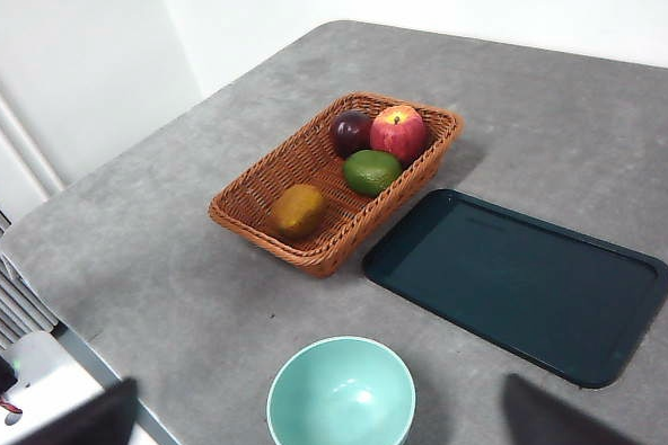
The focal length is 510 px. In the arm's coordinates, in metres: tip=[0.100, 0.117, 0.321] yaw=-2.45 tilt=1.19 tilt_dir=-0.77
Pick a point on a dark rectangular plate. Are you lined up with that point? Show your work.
Dark rectangular plate: pixel (515, 282)
Where the gripper would land if it went straight down: below the picture
Offset right in the picture ≈ 0.124 m
Offset up in the picture ≈ 0.292 m
Picture right, in the arm's axes = (cos(yaw), sin(yaw)) = (cos(-2.45), sin(-2.45)) = (-0.770, -0.638)
Picture up, in the arm's axes = (-sin(yaw), cos(yaw)) = (0.638, -0.770)
Move = offset right · picture right + offset up · picture up = 0.124 · (-0.770, -0.638) + 0.292 · (0.638, -0.770) = (0.091, -0.304) m
Goal = tip + move = (0.100, 0.117) + (0.091, -0.304) = (0.191, -0.187) m
Distance to move = √(0.091² + (-0.304)²) = 0.317 m
Lined up (within 0.02 m)? 0.317 ≥ 0.02, so no
